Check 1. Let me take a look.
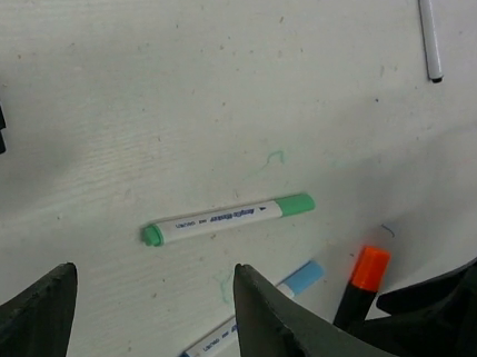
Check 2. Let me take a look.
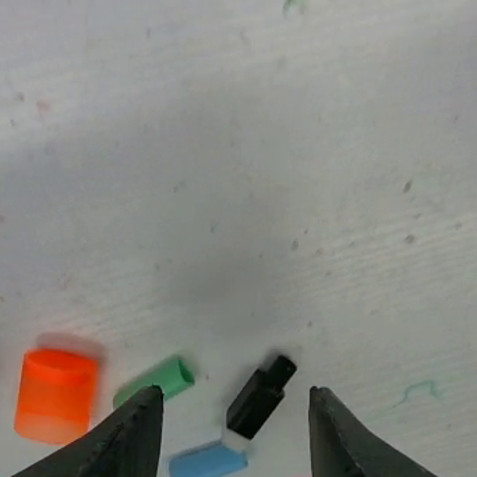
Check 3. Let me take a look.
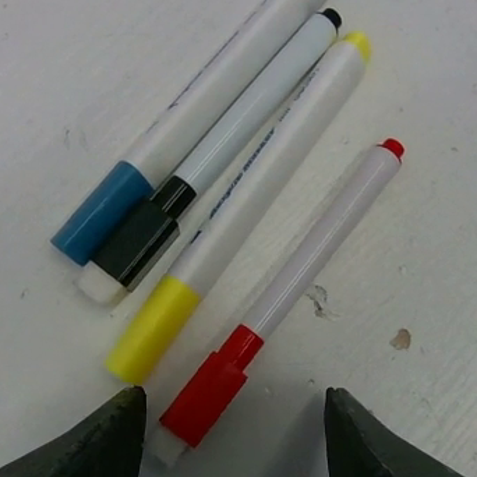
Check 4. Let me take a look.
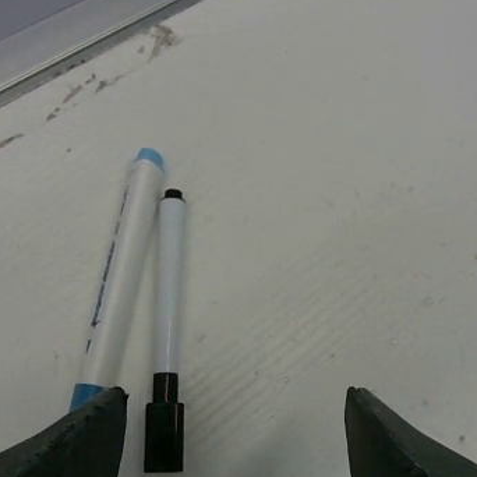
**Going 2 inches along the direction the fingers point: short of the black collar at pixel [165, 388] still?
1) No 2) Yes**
1)

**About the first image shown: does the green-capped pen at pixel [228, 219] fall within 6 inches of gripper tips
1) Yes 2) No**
1)

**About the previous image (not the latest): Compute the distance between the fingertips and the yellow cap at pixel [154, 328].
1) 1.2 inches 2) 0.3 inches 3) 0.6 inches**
1)

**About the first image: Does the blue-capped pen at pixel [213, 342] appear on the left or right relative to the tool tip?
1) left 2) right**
2)

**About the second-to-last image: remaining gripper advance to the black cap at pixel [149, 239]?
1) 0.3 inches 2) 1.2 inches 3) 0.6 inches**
2)

